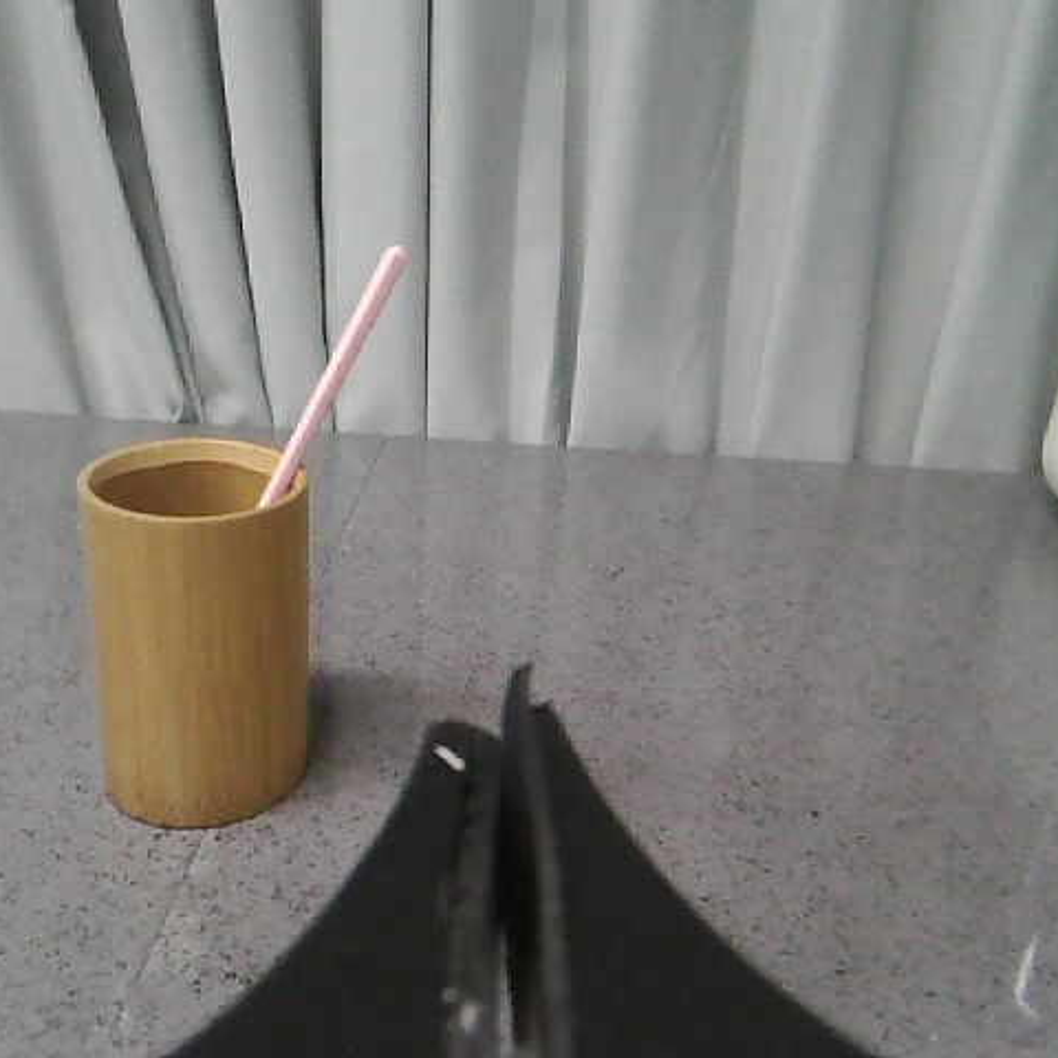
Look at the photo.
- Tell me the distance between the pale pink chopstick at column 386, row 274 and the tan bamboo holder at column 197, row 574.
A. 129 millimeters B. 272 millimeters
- A
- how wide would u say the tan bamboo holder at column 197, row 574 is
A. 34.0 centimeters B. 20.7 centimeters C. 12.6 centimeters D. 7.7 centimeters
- D
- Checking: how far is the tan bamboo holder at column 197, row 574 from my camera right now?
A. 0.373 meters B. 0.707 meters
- A
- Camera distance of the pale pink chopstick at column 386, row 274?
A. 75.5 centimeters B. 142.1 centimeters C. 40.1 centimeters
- C
